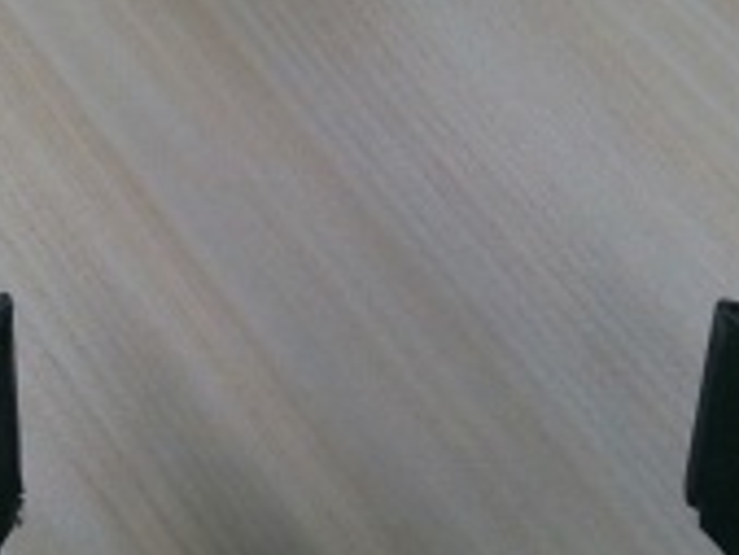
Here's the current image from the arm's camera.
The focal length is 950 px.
(1) Estimate depth: the surface at 111,308.
Solution: 148 mm
(2) How long would a straight line from the surface at 111,308 to the surface at 233,150 be?
Solution: 33 mm
(3) How far is the surface at 365,386 from where the picture was taken?
Solution: 150 mm
(4) Tell me the distance from the camera to the surface at 684,299.
Solution: 162 mm
